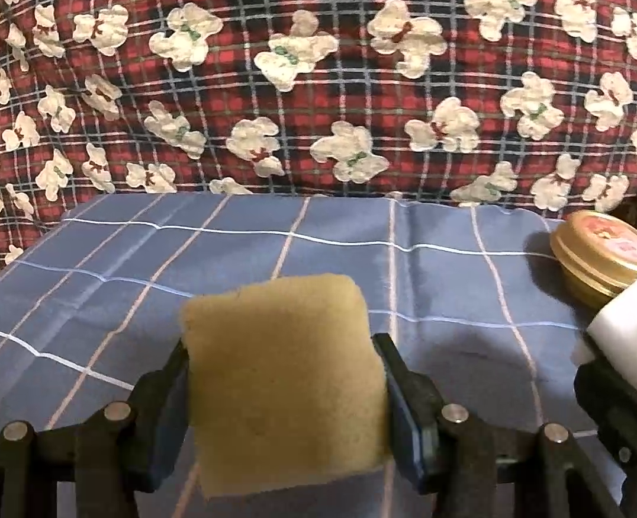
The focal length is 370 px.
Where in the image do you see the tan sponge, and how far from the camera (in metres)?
(279,383), 0.094 metres

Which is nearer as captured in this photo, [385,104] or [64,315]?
[64,315]

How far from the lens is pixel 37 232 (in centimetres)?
47.7

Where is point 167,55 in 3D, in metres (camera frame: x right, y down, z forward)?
(-0.146, -0.203, 0.299)

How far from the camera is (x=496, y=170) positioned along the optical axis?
35.4 centimetres

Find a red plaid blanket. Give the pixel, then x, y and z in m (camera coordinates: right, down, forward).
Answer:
(338, 35), at (0.023, -0.200, 0.284)

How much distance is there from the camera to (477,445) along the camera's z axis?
6.8 cm

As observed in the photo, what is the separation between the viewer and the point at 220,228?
0.342 m

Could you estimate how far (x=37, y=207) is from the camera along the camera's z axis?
452 mm

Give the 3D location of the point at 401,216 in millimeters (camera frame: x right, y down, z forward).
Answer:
(84, -42, 362)

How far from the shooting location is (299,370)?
0.315 feet

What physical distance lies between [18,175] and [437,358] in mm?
616

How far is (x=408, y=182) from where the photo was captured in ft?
1.235

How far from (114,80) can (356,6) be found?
0.871 ft

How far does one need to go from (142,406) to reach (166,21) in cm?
35.4

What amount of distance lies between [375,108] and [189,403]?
1.013 feet

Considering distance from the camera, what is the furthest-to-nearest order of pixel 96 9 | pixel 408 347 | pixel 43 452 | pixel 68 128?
pixel 68 128 > pixel 96 9 > pixel 408 347 > pixel 43 452

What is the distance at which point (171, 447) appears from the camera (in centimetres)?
7.6

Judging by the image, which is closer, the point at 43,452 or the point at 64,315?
the point at 43,452

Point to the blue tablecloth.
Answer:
(446, 288)
